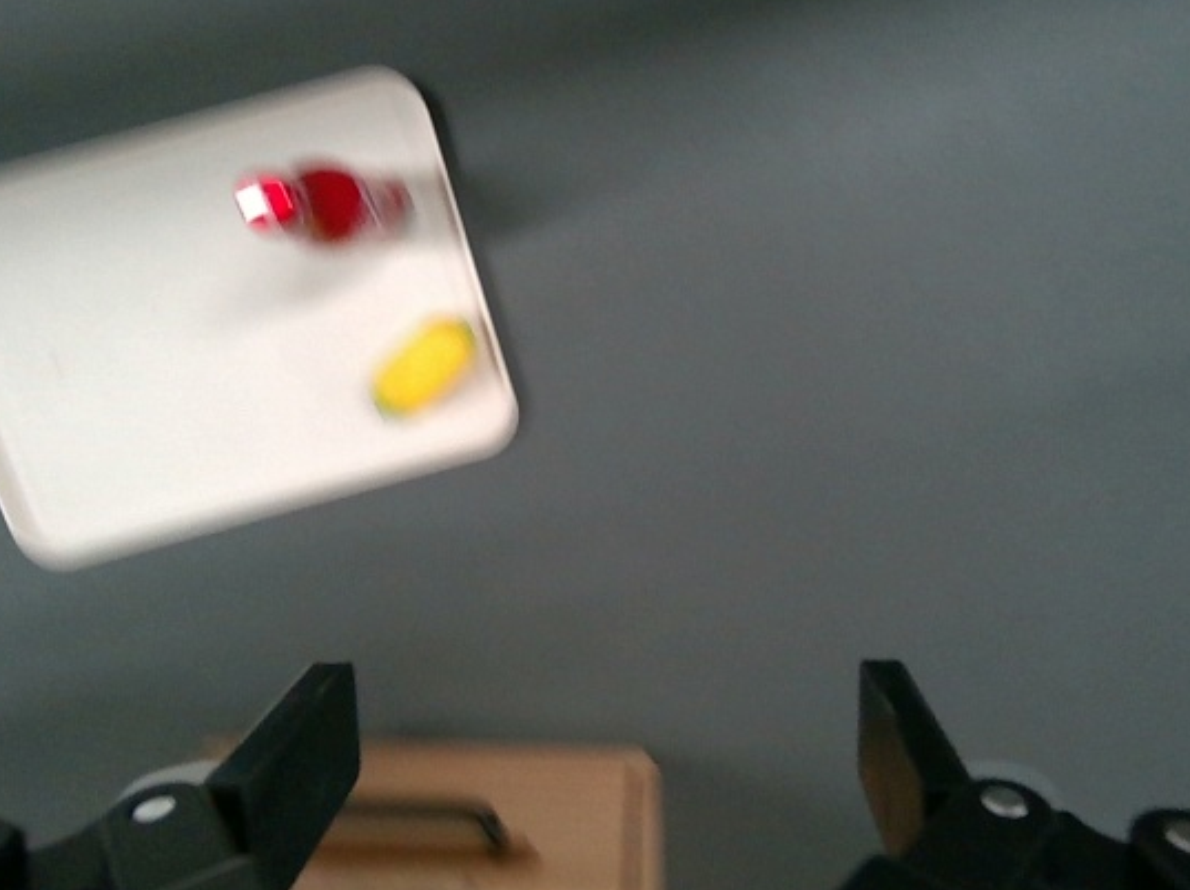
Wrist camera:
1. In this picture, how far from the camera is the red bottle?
About 443 mm
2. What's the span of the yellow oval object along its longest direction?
About 80 mm
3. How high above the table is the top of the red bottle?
About 184 mm
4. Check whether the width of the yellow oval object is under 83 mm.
Yes
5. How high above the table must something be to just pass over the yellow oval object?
About 36 mm
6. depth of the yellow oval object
About 576 mm
